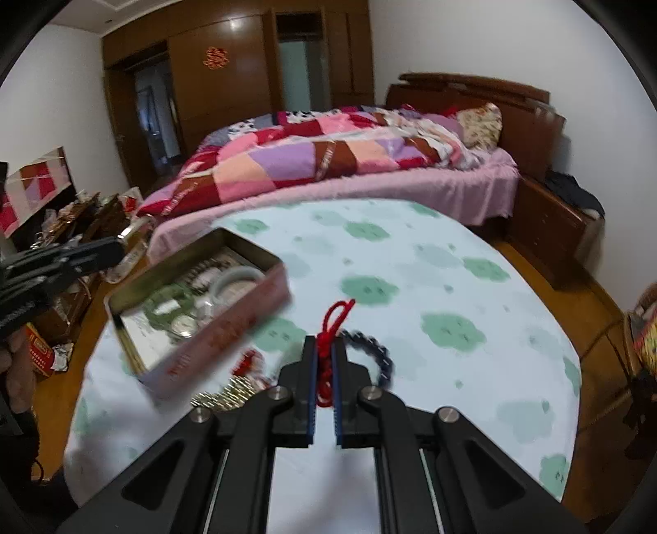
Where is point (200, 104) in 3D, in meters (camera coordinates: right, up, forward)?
(-1.481, 2.163, 2.273)

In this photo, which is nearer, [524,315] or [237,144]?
[524,315]

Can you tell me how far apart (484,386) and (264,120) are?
7.044ft

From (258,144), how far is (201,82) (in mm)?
2367

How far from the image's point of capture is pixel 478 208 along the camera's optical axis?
3.560ft

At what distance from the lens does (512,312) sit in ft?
0.74

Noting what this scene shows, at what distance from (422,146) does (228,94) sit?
262.3 centimetres

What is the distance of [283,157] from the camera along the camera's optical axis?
87.4 centimetres

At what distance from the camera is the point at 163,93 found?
2844mm

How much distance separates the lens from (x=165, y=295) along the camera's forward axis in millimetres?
288

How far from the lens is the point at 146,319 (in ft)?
0.86

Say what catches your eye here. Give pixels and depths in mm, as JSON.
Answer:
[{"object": "cloud-print tablecloth", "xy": [451, 287], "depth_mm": 270}]

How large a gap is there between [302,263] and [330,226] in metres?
0.09

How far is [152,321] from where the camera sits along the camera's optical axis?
25.8cm

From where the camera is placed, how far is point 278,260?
276mm

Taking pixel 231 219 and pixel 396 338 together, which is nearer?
pixel 396 338

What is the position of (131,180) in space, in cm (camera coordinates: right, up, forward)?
(-248.8, 130.7, 242.0)

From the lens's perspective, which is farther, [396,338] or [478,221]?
[478,221]
